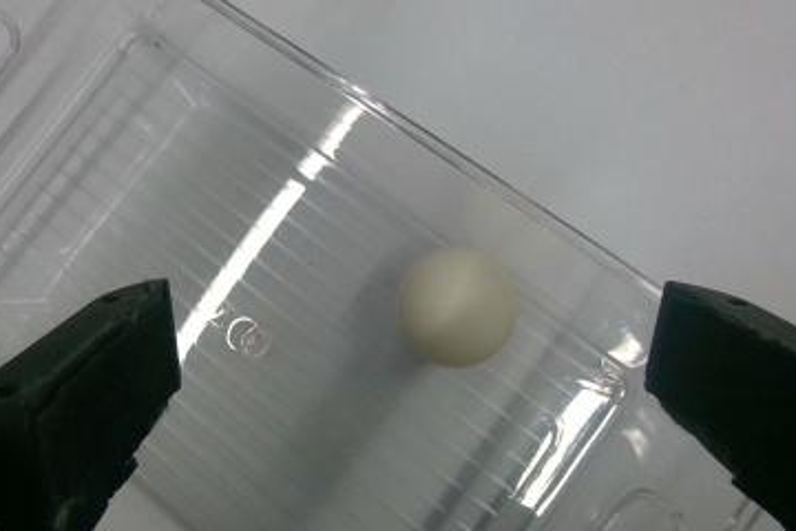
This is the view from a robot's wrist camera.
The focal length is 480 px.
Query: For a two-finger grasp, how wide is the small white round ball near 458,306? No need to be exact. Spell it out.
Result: four centimetres
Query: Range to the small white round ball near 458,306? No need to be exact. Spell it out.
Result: fifteen centimetres
